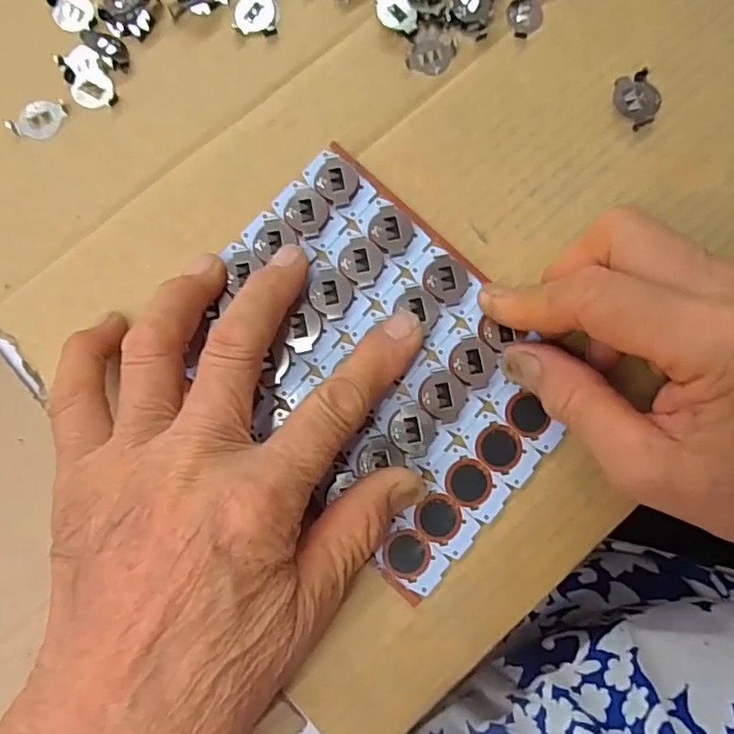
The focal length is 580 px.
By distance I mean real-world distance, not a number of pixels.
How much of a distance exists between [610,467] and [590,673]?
10.8cm

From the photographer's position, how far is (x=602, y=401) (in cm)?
19.8

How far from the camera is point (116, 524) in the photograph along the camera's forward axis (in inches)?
6.71

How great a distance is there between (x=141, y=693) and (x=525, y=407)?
0.160m

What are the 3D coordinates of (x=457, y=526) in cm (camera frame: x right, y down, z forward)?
(3.5, 6.1, 22.2)

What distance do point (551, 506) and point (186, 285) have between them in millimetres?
162

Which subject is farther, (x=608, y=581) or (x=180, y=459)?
(x=608, y=581)

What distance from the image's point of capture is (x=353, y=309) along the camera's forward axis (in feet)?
0.757

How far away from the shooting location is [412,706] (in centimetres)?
21.7

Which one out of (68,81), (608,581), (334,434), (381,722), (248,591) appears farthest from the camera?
(608,581)

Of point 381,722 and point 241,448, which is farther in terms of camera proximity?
point 381,722

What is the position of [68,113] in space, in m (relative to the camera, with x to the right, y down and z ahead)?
(-0.123, -0.105, 0.239)

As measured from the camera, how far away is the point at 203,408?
18.2 centimetres

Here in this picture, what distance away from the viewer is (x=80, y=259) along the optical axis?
0.231 m

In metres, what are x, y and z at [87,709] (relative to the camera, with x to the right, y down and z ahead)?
(-0.074, 0.090, 0.152)

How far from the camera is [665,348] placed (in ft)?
0.575

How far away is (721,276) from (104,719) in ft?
0.715

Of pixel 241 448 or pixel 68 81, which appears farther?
pixel 68 81

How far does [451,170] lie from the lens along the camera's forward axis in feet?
0.799

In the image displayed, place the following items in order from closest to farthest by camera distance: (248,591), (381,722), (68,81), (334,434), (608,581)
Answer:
(248,591) → (334,434) → (381,722) → (68,81) → (608,581)

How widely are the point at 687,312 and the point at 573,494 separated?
3.43 inches

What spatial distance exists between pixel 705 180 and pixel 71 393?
264mm

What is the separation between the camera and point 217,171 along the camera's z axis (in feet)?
0.788
